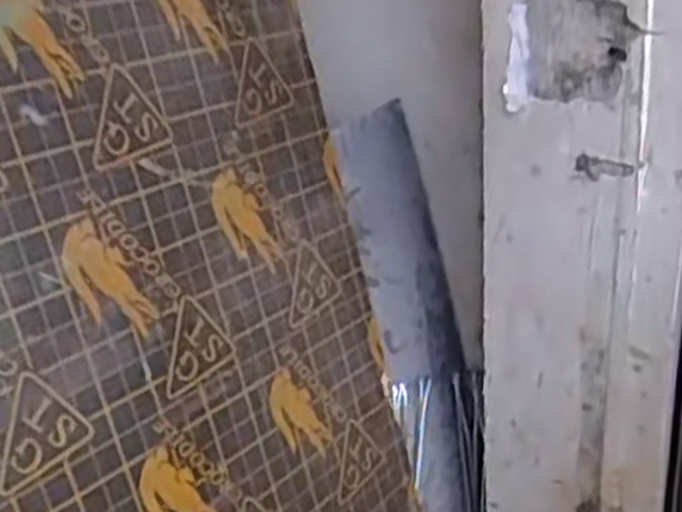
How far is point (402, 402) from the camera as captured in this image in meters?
1.100

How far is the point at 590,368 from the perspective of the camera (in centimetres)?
100.8

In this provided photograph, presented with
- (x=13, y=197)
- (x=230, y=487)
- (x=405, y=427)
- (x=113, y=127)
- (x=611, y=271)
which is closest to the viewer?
(x=13, y=197)

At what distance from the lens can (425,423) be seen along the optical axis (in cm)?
114.9

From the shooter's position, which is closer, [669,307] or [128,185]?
[128,185]

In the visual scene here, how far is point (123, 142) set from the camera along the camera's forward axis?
779mm

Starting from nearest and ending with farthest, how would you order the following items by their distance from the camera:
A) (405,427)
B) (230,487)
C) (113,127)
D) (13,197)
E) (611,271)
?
(13,197) → (113,127) → (230,487) → (611,271) → (405,427)

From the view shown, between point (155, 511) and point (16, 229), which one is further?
point (155, 511)

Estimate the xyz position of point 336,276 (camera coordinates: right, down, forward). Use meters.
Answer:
(-0.004, 0.023, 0.999)

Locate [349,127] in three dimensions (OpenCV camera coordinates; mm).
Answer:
(10, -136, 1044)

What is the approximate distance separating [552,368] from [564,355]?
0.022 m

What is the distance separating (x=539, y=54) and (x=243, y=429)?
0.449 m

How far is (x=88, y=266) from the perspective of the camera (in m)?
0.744

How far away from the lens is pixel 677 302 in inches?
36.69

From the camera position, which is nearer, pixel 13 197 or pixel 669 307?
pixel 13 197

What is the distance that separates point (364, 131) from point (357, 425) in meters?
0.325

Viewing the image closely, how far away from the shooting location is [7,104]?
0.699 meters

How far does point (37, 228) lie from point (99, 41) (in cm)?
16.2

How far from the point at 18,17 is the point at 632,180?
0.559 meters

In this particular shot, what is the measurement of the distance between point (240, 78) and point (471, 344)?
1.739 ft

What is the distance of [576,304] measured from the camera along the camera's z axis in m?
0.993

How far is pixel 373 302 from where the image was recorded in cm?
108.3

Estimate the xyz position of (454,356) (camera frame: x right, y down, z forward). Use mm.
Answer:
(148, 132, 1227)
